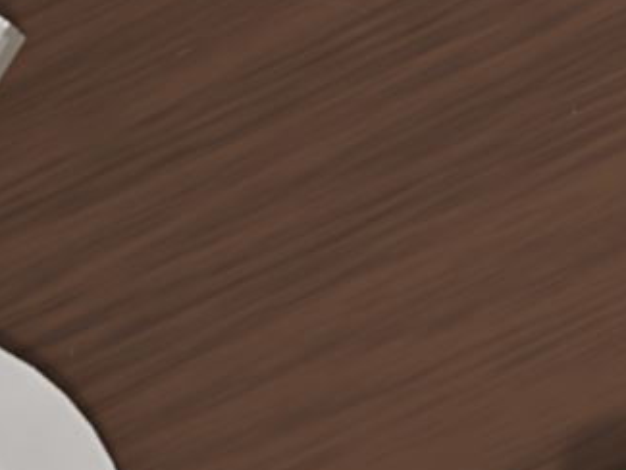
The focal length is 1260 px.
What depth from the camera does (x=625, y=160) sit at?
0.486m

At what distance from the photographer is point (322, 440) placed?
481mm

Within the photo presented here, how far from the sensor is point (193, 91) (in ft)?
1.560

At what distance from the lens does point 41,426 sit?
460 mm

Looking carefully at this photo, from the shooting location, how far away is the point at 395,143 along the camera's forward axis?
1.577ft

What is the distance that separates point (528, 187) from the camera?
0.484m

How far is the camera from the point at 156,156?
1.558 ft
